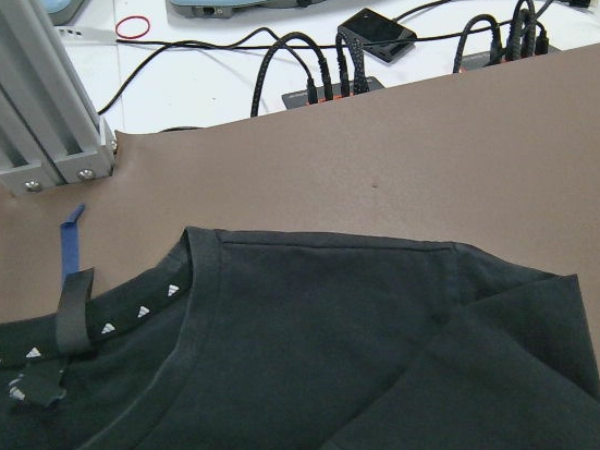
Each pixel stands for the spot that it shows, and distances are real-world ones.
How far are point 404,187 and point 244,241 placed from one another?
0.341 ft

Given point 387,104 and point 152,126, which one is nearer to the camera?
point 387,104

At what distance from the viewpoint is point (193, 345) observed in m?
0.250

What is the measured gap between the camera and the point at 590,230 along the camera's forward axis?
287 millimetres

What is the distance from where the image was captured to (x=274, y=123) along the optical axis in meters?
0.341

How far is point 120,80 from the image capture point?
1.757 ft

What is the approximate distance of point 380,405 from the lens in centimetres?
23.1

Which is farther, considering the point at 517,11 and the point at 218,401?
the point at 517,11

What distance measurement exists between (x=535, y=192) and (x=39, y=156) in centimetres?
29.1

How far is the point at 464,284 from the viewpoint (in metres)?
0.261

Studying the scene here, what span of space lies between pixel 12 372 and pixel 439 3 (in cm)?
55.6

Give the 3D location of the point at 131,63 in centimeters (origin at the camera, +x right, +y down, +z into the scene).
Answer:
(-18.4, -17.6, 54.9)

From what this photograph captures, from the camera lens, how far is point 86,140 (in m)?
0.289

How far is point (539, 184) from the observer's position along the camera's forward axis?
0.306 metres

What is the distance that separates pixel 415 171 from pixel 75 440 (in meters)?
0.236

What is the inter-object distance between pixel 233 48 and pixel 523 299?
16.74 inches

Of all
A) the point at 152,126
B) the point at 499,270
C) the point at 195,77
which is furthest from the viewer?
the point at 195,77

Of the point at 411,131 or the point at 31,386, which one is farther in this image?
the point at 411,131

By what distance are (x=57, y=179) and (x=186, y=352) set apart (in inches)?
5.63

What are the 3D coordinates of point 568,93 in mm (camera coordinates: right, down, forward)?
(182, -89, 347)

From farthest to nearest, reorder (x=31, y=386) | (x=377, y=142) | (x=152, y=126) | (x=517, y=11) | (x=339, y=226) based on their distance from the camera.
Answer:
(x=152, y=126), (x=517, y=11), (x=377, y=142), (x=339, y=226), (x=31, y=386)

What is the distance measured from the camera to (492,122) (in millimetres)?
335

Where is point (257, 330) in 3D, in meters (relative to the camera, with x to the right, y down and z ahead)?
(-0.022, 0.054, 0.254)
